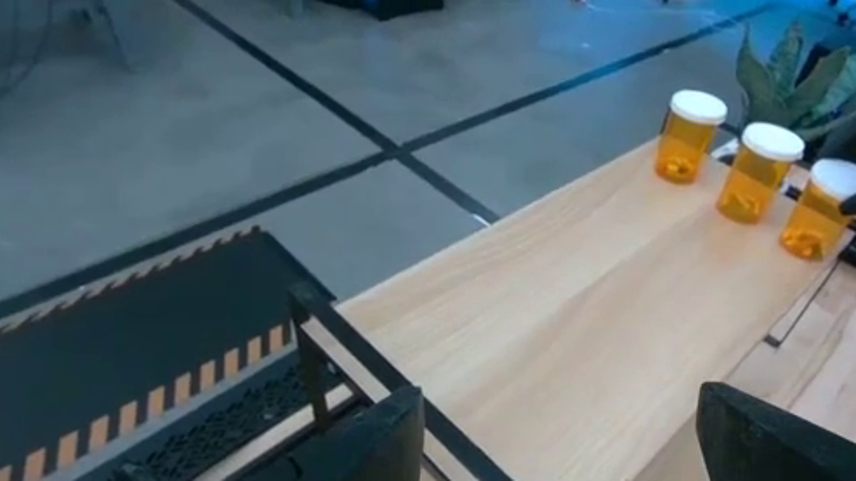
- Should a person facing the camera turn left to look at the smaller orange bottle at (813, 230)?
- yes
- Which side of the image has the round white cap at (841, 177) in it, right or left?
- right
